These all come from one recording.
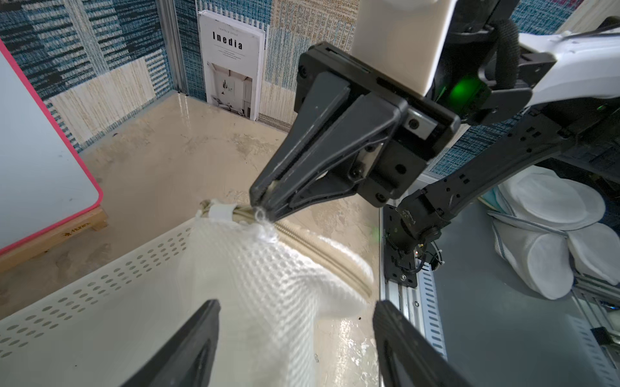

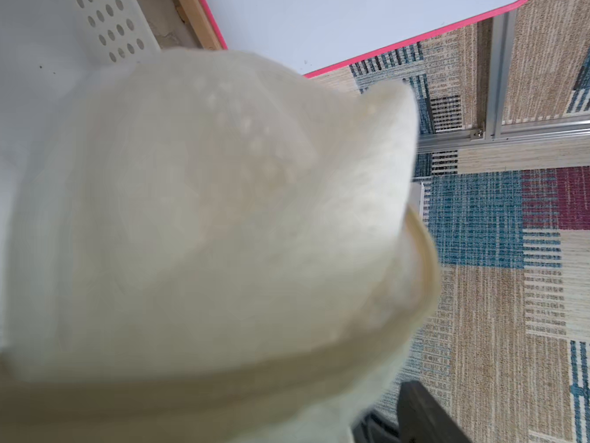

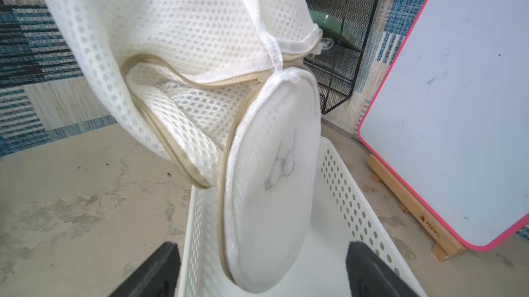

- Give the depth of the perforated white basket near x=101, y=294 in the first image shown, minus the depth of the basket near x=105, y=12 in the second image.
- 67 mm
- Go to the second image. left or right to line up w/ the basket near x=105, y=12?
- Left
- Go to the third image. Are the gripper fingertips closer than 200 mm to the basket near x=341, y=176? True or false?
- False
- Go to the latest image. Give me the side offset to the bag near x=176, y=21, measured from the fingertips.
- Left 57 mm
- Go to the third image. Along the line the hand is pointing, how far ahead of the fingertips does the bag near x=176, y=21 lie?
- Approximately 90 mm
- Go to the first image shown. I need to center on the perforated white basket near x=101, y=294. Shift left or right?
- Left
